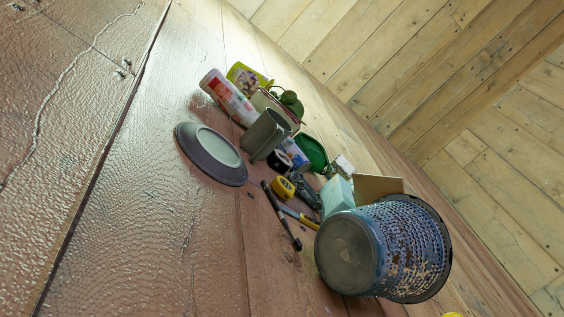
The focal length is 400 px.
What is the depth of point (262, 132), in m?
0.91
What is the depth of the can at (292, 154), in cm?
109.4
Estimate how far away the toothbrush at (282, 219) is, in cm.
81.5
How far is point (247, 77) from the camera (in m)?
1.18
